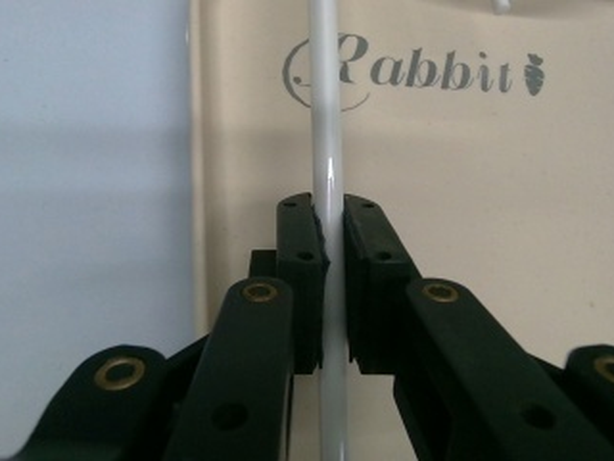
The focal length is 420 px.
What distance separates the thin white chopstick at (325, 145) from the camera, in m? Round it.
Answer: 0.10 m
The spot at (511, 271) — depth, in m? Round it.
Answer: 0.13 m
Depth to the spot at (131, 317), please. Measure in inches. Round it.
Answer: 4 in
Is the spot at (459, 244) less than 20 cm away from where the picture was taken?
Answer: yep
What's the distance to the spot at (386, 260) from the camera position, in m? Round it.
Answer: 0.08 m
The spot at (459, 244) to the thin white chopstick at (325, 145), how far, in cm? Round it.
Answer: 5 cm
